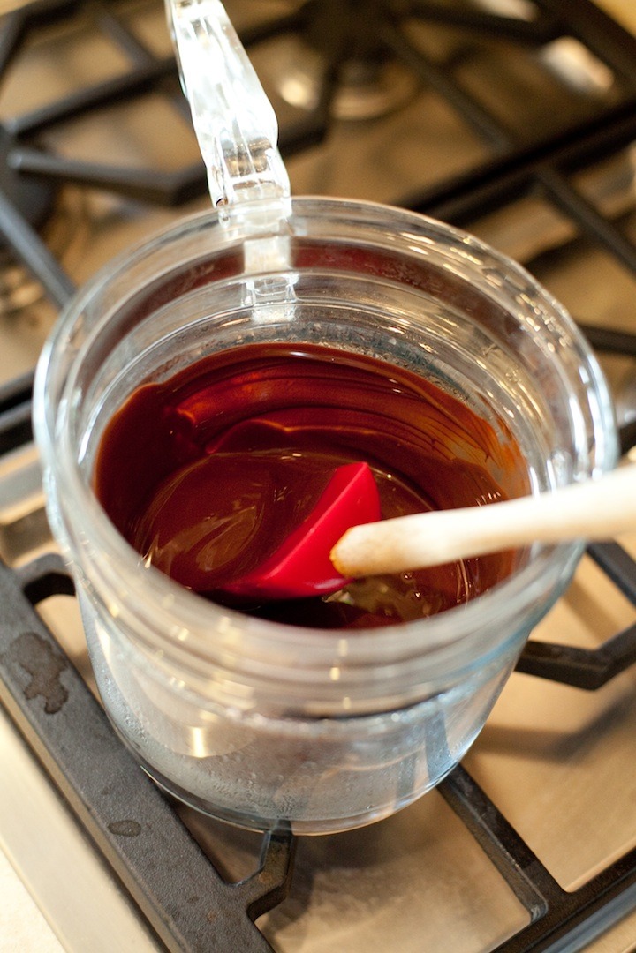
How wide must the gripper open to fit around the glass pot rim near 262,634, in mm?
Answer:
141 mm
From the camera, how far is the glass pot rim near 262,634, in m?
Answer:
0.383 m
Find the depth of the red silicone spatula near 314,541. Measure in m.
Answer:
0.458 m
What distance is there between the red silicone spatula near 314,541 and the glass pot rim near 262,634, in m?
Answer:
0.079 m
